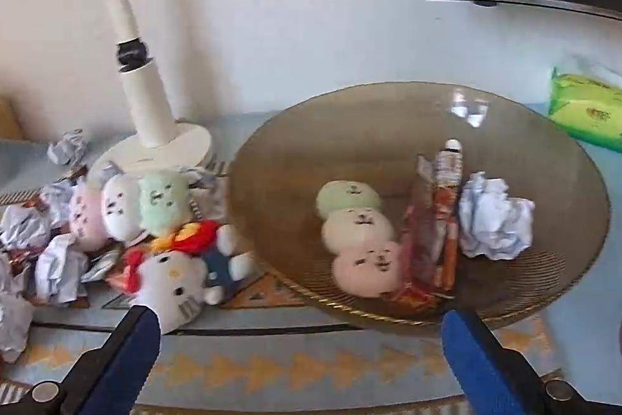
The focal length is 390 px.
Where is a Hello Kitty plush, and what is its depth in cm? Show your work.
Location: (172, 283)
Endpoints: (147, 255), (193, 319)
Size in the image = √((193 − 147)² + (319 − 255)²) = 79 px
True size ≈ 5.3 cm
Depth = focal length × true size ÷ size in the image = 390 × 5.3 ÷ 79 = 26.2 cm
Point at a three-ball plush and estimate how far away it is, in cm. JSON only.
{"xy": [360, 233], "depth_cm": 25.8}
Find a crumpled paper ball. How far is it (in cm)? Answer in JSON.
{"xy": [492, 217], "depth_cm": 24.0}
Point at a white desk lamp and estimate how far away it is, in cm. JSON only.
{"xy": [144, 110], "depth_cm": 41.2}
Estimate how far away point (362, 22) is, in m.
0.418
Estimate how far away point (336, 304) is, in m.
0.177
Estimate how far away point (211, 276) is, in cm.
26.1
